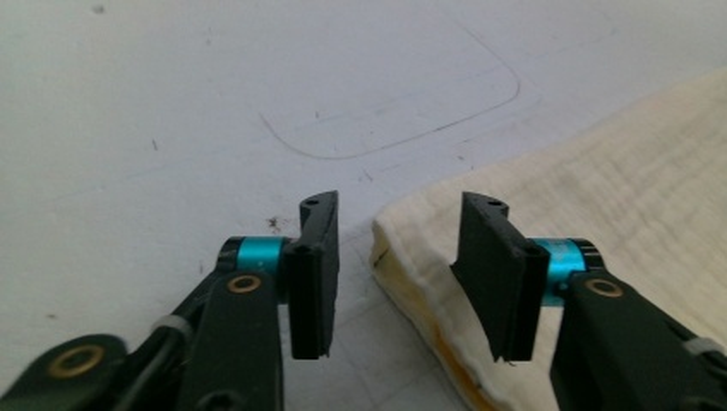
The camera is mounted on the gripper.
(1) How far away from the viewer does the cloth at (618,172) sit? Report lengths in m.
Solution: 0.177
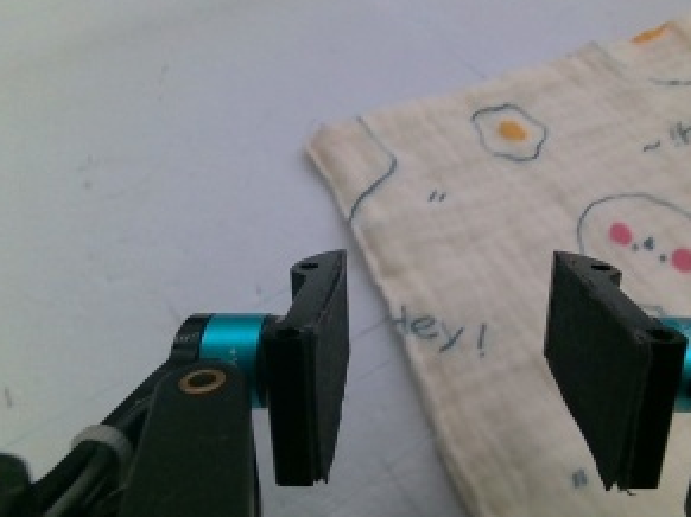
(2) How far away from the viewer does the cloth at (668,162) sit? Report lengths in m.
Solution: 0.179
